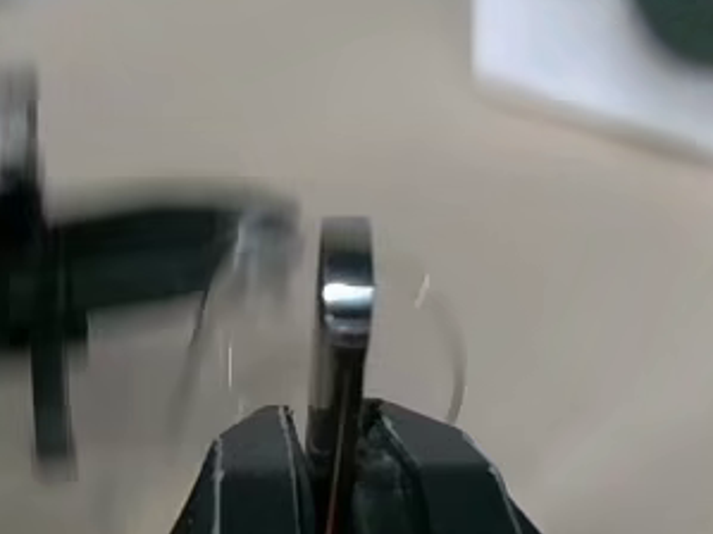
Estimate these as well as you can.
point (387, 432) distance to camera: 8 centimetres
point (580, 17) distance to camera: 53 centimetres
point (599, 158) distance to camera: 54 centimetres
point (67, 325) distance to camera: 27 centimetres
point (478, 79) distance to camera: 60 centimetres
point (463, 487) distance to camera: 7 centimetres
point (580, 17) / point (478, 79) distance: 8 centimetres
